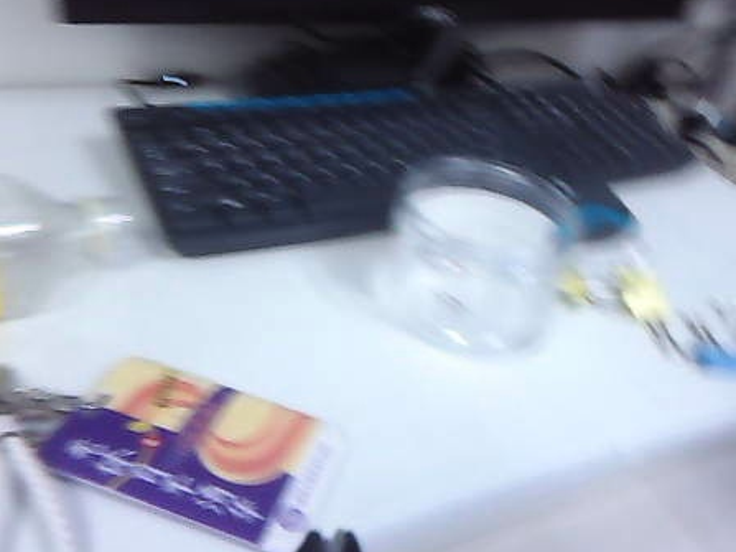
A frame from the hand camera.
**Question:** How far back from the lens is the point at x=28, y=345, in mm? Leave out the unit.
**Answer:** 361

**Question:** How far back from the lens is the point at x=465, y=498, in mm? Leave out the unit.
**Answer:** 327

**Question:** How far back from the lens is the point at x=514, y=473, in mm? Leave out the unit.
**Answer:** 339

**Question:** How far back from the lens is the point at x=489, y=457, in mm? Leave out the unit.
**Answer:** 344

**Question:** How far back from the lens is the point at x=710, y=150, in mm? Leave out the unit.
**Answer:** 758

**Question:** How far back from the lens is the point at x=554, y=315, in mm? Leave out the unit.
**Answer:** 437

